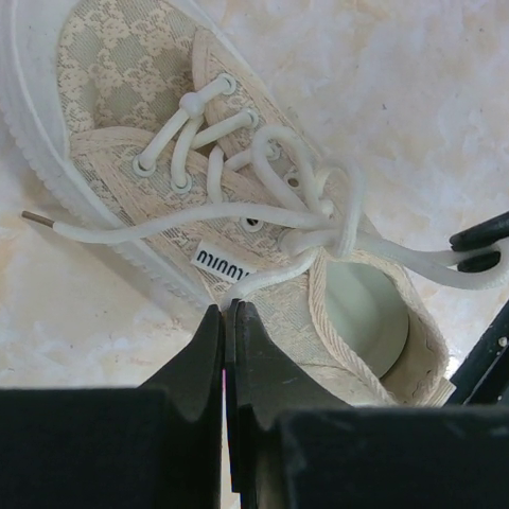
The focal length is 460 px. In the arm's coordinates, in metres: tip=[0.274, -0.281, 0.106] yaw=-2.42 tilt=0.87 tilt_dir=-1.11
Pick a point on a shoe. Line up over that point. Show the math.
Shoe: at (168, 153)
Where the gripper would land: (204, 298)
Gap right in the image ~ -0.016 m
Gap up in the image ~ 0.057 m
Image right, in the arm's axes = (cos(yaw), sin(yaw)) = (cos(-2.42), sin(-2.42)) = (-0.751, -0.661)
Image up, in the arm's axes = (-sin(yaw), cos(yaw)) = (0.661, -0.751)
Move = gap right * image right + gap up * image up = -0.016 * (-0.751, -0.661) + 0.057 * (0.661, -0.751) = (0.050, -0.032) m
Target = tip + move = (0.274, -0.281) + (0.050, -0.032) = (0.324, -0.313) m
Distance to move = sqrt(0.050**2 + (-0.032)**2) = 0.059 m
Lined up already (within 0.02 m)? 0.059 >= 0.02, so no
